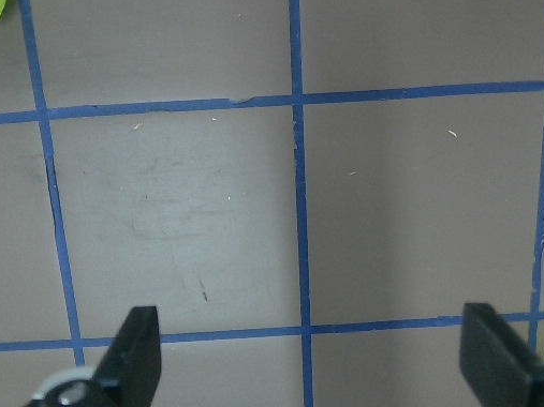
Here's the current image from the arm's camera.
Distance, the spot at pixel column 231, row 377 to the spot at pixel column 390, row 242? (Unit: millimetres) 221 millimetres
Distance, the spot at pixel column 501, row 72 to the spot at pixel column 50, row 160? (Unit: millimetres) 432 millimetres
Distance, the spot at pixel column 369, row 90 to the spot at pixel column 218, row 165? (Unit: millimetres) 159 millimetres
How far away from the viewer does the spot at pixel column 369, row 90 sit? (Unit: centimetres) 46.6 centimetres
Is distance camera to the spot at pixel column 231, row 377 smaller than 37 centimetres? no
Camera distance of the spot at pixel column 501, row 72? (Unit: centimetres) 46.4 centimetres
